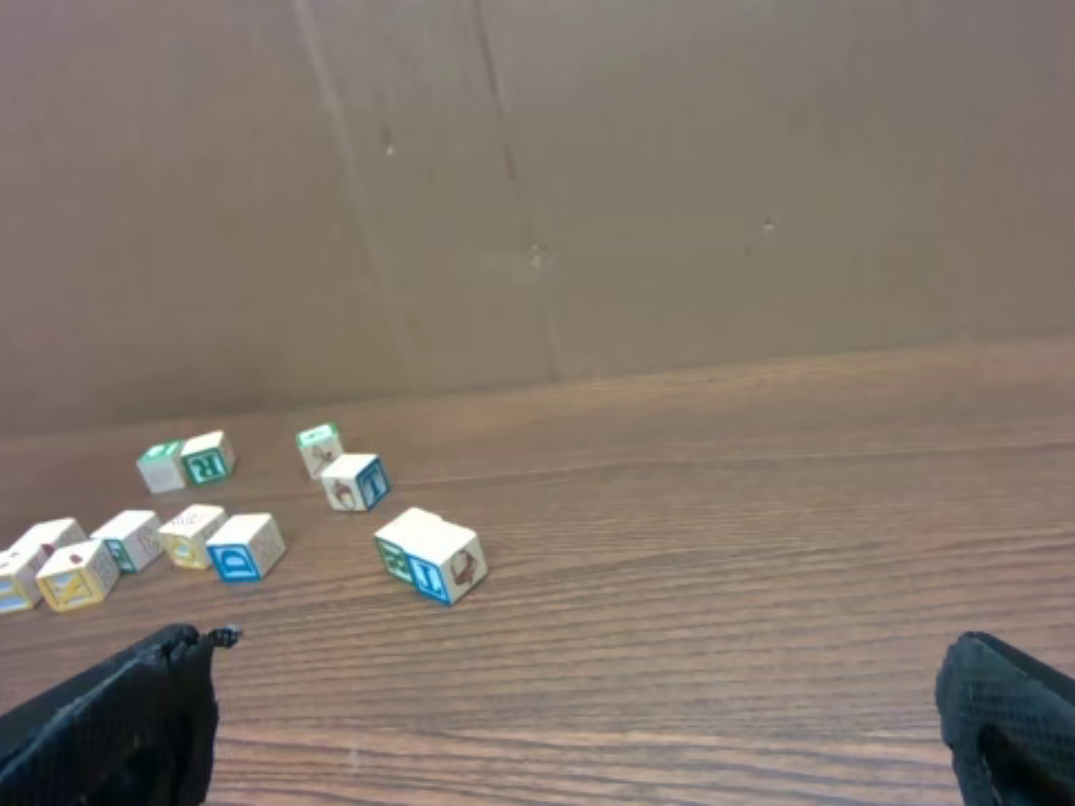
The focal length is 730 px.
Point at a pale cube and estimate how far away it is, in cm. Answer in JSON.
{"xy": [131, 538], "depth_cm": 48.5}
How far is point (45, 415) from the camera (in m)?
0.81
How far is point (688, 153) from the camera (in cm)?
55.3
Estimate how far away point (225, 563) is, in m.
0.46
